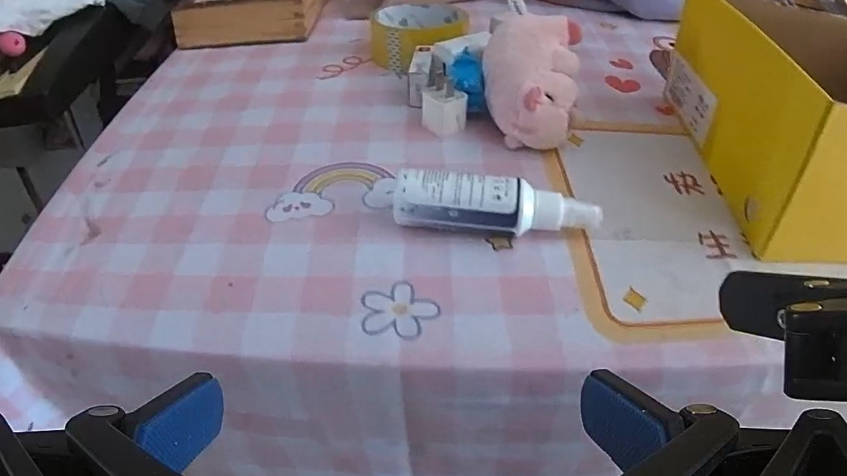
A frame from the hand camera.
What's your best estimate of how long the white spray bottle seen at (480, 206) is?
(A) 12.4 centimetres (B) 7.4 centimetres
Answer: A
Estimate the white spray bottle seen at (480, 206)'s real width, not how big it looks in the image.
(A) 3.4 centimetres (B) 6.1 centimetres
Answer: A
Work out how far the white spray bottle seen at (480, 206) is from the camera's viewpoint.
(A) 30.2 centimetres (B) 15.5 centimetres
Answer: A
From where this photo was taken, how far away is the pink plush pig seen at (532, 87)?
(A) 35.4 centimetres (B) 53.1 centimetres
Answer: A
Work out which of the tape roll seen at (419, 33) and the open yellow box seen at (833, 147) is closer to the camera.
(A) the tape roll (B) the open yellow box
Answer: B
